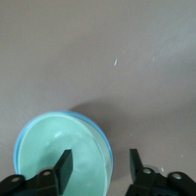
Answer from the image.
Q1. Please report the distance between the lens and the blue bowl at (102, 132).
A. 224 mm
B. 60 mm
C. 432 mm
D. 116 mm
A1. A

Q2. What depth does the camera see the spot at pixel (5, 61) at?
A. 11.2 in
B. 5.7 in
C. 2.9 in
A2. A

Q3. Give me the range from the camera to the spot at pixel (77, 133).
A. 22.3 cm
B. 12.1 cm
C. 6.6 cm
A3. A

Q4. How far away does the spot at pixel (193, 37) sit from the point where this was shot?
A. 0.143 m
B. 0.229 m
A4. B

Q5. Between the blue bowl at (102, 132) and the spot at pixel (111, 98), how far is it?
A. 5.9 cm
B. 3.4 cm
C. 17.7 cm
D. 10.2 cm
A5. A

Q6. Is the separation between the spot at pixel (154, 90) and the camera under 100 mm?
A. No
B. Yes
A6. A

